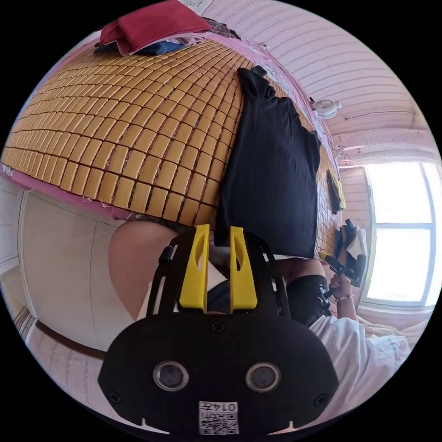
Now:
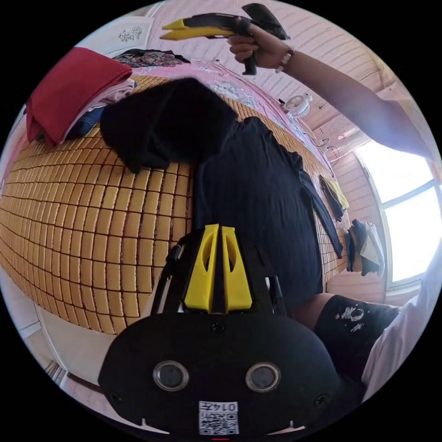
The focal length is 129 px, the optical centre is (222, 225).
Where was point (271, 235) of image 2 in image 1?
[286, 181]
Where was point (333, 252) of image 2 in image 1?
[325, 235]
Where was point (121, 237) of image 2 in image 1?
[180, 123]
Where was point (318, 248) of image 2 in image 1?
[315, 221]
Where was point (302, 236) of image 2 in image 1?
[306, 200]
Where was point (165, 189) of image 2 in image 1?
[221, 110]
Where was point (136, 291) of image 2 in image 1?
[179, 165]
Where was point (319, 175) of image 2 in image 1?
[327, 169]
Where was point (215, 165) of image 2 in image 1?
[257, 114]
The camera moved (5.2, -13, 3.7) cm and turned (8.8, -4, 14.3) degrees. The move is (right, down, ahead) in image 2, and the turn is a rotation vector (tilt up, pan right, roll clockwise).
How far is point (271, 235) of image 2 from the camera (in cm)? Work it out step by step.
Same point in image 1: (286, 181)
Lens distortion: too large to triangulate
Depth by eye ≈ 27.3 cm
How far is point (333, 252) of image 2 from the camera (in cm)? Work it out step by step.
Same point in image 1: (325, 235)
Lens distortion: too large to triangulate
Depth by eye ≈ 45.8 cm
